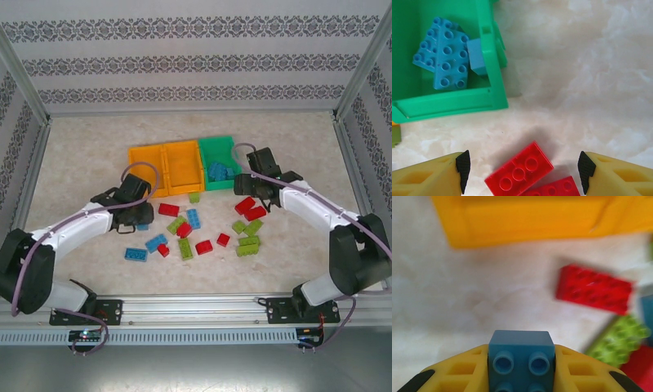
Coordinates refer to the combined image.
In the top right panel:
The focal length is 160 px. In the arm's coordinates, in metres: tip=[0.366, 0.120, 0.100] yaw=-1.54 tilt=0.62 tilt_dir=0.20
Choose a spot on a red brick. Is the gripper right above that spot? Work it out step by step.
Red brick: at (519, 171)
Spot straight below the gripper: (531, 145)
Gap right in the image ≈ -0.012 m
Gap up in the image ≈ -0.026 m
Image right, in the arm's axes = (cos(yaw), sin(yaw)) = (cos(-1.54), sin(-1.54)) = (0.031, -1.000)
Image up, in the arm's axes = (-sin(yaw), cos(yaw)) = (1.000, 0.031)
Move = gap right × image right + gap up × image up = -0.012 × (0.031, -1.000) + (-0.026) × (1.000, 0.031) = (-0.026, 0.011) m
Target = tip + move = (0.366, 0.120) + (-0.026, 0.011) = (0.340, 0.131) m
Length of the move = √((-0.026)² + 0.011²) = 0.028 m
Lined up (within 0.02 m)? 0.028 ≥ 0.02, so no
